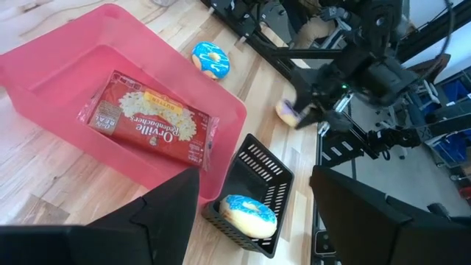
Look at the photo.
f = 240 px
**Question:** Verify: TCP axis passes within 50 millimeters of the blue-iced donut at (210,59). Reply YES or NO.
**Answer:** NO

**Question:** For this image, determine the depth of the pink bin at (54,70).
**Answer:** ~296 millimeters

**Question:** gripper to the basket at (259,179) move?? left right up down fwd back
**Answer:** right 30 millimeters; down 171 millimeters; forward 286 millimeters

**Question:** how much left or right till im lined up with the pink bin at (54,70)
**Answer:** left 240 millimeters

**Question:** Is the gripper currently to the right of the red popcorn packet at (133,113), so that it must move left? Reply YES or NO.
**Answer:** YES

